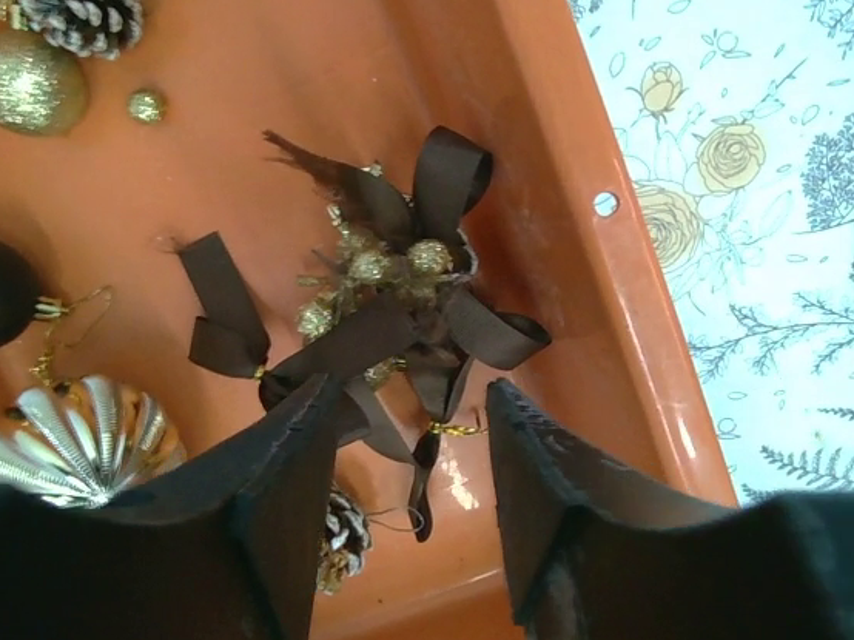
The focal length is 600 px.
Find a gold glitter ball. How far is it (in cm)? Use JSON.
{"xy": [23, 82], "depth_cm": 21.6}
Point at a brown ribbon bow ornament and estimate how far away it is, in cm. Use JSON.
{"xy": [403, 275], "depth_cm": 18.8}
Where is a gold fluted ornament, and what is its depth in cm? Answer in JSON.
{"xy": [70, 431], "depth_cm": 20.8}
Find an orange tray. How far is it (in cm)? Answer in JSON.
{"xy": [571, 165], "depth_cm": 14.1}
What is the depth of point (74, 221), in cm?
25.1
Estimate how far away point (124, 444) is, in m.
0.216
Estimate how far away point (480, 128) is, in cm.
19.0
